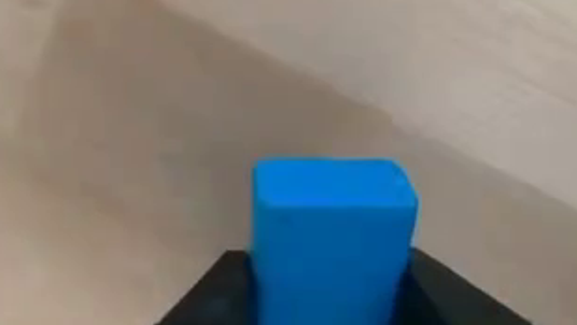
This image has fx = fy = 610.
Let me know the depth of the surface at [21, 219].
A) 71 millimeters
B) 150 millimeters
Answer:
B)
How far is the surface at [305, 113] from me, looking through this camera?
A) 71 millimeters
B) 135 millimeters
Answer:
B)
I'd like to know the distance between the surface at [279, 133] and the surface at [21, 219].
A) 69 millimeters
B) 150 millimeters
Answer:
A)
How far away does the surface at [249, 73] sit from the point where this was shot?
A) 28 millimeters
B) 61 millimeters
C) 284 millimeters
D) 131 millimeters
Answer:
D)
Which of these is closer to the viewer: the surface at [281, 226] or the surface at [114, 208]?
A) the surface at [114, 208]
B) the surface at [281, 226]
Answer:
B)
